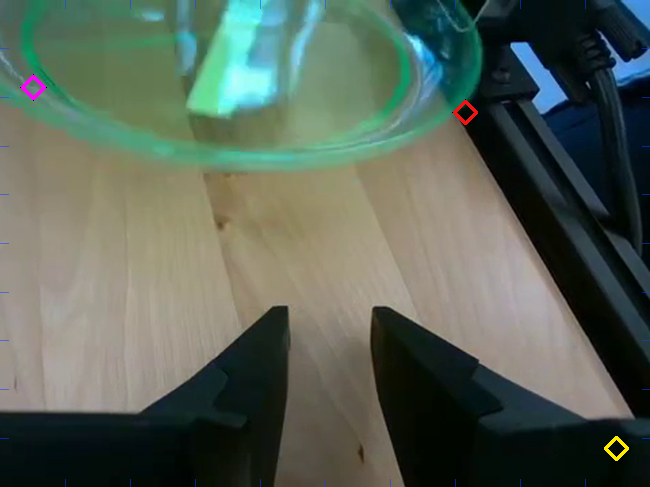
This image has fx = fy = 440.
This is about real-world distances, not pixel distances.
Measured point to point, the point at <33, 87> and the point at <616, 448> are 15.7 centimetres apart.
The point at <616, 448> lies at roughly 3.9 centimetres from the camera.
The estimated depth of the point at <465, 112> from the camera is 15.9 centimetres.
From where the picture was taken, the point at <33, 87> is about 12.6 centimetres away.
